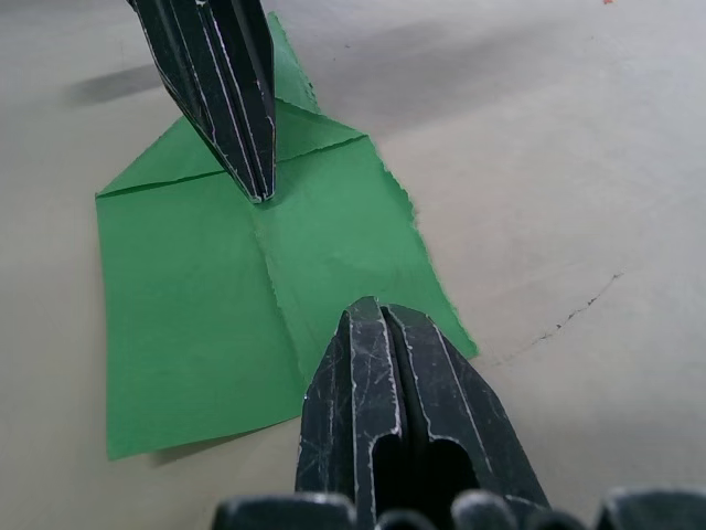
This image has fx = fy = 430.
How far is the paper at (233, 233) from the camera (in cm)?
11.9
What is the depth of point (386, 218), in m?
0.122
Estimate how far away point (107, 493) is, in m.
0.091
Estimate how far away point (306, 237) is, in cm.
12.0
